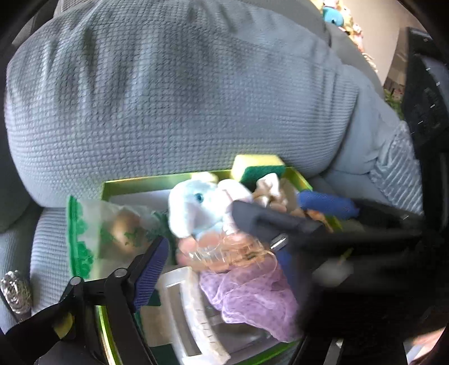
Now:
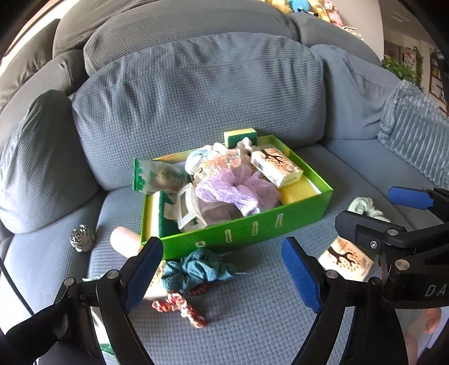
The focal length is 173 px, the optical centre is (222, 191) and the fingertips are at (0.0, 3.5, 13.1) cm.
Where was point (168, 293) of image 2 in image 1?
out of view
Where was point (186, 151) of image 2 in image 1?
[166, 175]
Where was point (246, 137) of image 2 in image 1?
[272, 173]
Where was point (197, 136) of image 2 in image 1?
[191, 155]
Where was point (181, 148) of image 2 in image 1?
[158, 169]
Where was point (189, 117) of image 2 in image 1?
[187, 117]
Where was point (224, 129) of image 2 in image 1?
[239, 149]
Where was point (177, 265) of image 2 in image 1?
out of view
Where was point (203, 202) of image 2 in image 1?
[217, 310]
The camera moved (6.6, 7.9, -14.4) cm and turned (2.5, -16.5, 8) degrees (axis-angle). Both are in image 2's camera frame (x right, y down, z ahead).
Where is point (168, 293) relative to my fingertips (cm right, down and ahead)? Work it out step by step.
Same point in image 1: out of view, so can't triangulate
Depth ≈ 18.2 cm
Right of the camera ≈ -6.7 cm
Down from the camera ≈ 12.7 cm
From the fingertips = (right, down, depth) - fingertips = (-6.7, 12.7, 18.2) - (0.0, 3.5, 13.1) = (-6.7, 9.2, 5.1) cm
Between the fingers? no
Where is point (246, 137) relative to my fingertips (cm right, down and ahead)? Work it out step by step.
Same point in image 1: (272, 173)
Lens distortion: small
Corrected for the turn = (272, 173) rotated by (-2.5, 16.5, -8) degrees = (329, 167)
Parallax in x = 329 - 246 = 83 px
Pixels from centre = 329 - 222 = 107 px
Depth = (focal length × move right - pixels from centre × move ahead) / parallax = (173 × 6.6 - 107 × (-14.4)) / 83 = (1141.8 - (-1540.8)) / 83 = 2682.6 / 83 = 32.3 cm
Right of the camera ≈ 4.6 cm
Down from the camera ≈ -10.5 cm
From the fingertips = (right, down, depth) - fingertips = (4.6, -10.5, 32.3) - (0.0, 3.5, 13.1) = (4.6, -14.0, 19.2) cm
Between the fingers? no
